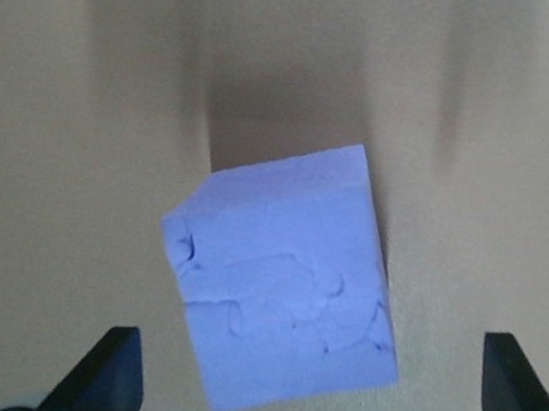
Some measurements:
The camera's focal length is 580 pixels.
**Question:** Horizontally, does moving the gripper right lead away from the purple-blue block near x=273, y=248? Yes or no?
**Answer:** Yes

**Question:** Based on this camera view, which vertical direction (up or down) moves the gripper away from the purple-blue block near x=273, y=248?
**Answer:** down

